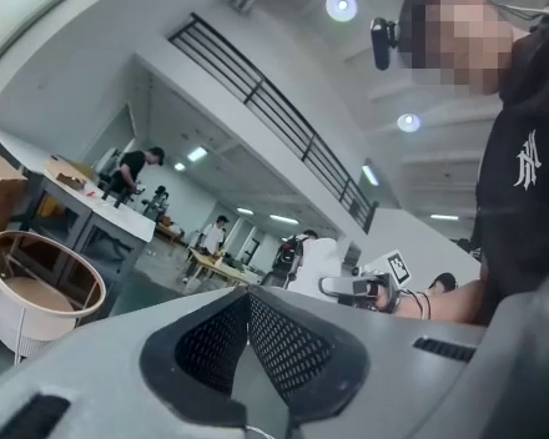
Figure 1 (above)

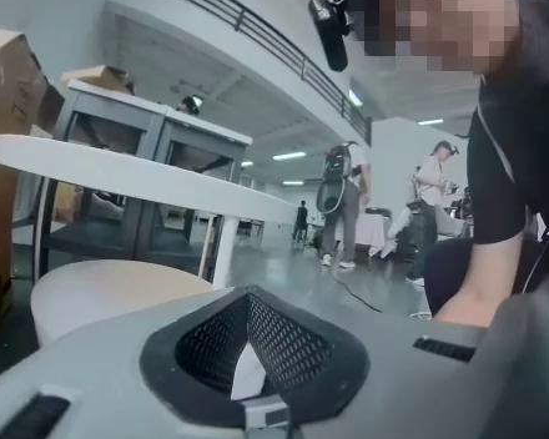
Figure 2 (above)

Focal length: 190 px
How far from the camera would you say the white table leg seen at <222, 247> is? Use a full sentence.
The scene depth at the white table leg seen at <222, 247> is 0.5 feet.
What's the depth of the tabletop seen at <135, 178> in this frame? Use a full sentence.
Looking through the camera, the tabletop seen at <135, 178> is about 0.3 feet away.
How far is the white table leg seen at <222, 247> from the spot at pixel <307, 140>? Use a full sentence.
The distance from the white table leg seen at <222, 247> to the spot at pixel <307, 140> is 17.3 feet.
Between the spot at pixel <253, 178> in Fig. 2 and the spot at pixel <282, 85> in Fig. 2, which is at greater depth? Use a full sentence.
Looking at the spot at pixel <253, 178> in Fig. 2 and the spot at pixel <282, 85> in Fig. 2, the one further back is the spot at pixel <253, 178> in Fig. 2.
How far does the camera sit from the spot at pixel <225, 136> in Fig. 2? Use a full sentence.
The depth of the spot at pixel <225, 136> in Fig. 2 is 2.5 feet.
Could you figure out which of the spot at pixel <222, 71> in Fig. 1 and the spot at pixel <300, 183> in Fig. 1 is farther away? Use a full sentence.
Seen from the camera, of the spot at pixel <222, 71> in Fig. 1 and the spot at pixel <300, 183> in Fig. 1 the further one is the spot at pixel <300, 183> in Fig. 1.
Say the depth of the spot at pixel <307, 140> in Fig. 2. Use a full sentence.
Looking through the camera, the spot at pixel <307, 140> in Fig. 2 is about 15.9 feet away.
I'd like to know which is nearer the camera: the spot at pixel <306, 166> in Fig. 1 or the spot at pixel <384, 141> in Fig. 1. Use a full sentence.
For the spot at pixel <306, 166> in Fig. 1 versus the spot at pixel <384, 141> in Fig. 1, closer to the camera is the spot at pixel <306, 166> in Fig. 1.
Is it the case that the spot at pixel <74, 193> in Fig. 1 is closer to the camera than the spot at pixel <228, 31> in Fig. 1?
Yes
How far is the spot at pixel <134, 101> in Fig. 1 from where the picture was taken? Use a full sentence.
From the look of it, the spot at pixel <134, 101> in Fig. 1 is 8.9 feet from the camera.
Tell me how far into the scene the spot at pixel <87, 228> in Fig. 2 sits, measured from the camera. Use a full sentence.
The distance between the lens and the spot at pixel <87, 228> in Fig. 2 is 2.2 feet.
